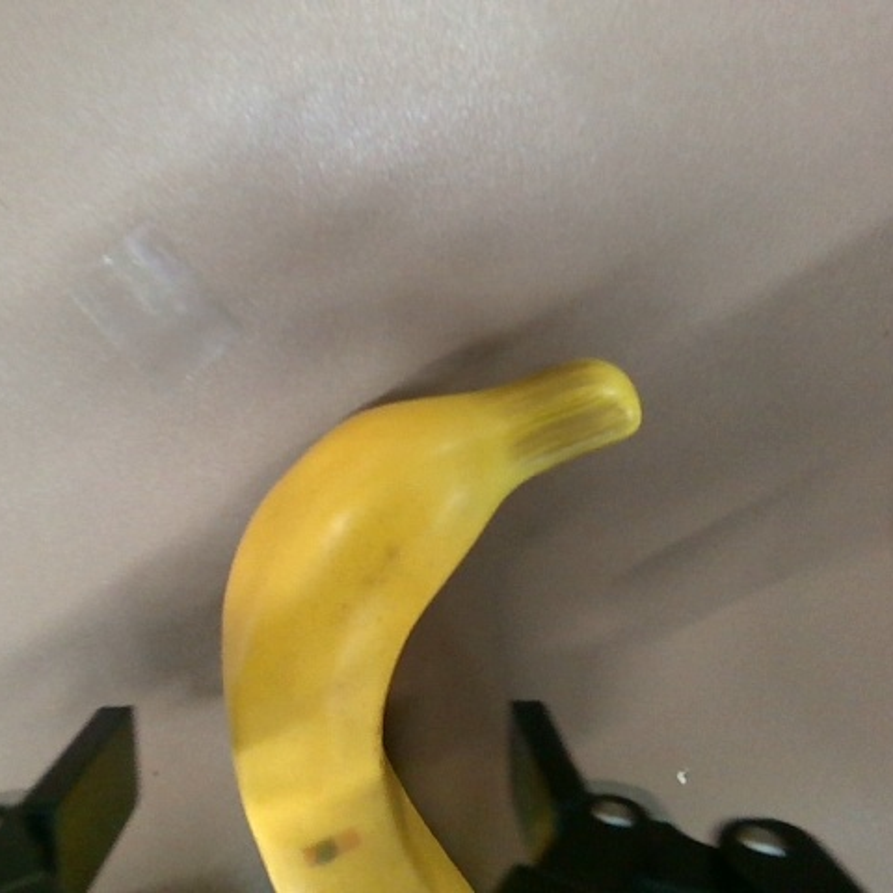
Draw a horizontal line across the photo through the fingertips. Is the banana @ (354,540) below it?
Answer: No.
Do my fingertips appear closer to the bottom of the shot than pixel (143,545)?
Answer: Yes.
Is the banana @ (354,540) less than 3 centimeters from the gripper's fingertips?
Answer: No.
